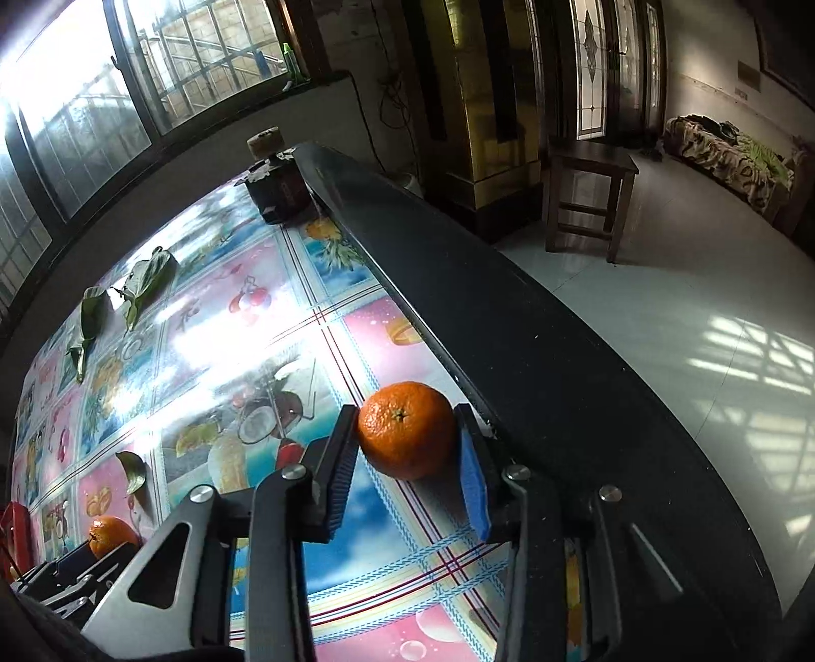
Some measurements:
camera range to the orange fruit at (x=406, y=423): 0.101 m
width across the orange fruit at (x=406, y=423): 0.034 m
